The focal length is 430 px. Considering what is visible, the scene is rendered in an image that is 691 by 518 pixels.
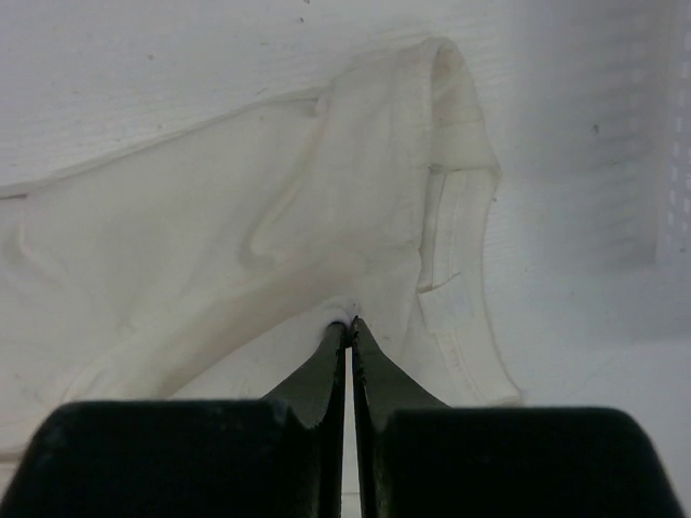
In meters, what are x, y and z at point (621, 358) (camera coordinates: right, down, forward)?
(0.156, 0.054, 0.245)

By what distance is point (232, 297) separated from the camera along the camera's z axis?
21.2cm

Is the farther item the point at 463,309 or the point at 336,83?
the point at 463,309

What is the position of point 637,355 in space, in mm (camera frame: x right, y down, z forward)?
(165, 52, 245)

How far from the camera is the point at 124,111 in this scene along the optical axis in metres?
0.184

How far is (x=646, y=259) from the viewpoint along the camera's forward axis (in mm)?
221

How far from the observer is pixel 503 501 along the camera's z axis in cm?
2.9

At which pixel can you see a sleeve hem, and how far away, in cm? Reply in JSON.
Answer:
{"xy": [459, 130], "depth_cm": 19.1}

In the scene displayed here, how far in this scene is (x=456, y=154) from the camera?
0.196 metres

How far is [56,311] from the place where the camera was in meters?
0.215

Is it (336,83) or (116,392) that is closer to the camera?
(336,83)

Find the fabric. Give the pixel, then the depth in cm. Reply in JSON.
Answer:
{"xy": [215, 259], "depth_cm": 20.6}

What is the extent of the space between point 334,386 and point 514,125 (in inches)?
6.19

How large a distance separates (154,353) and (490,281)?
7.12 inches

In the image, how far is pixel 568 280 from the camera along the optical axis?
22.4 centimetres

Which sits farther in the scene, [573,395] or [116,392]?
[573,395]

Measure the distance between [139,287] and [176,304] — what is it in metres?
0.020

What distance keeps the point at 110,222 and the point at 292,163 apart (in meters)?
0.090

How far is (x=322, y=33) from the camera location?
175 millimetres
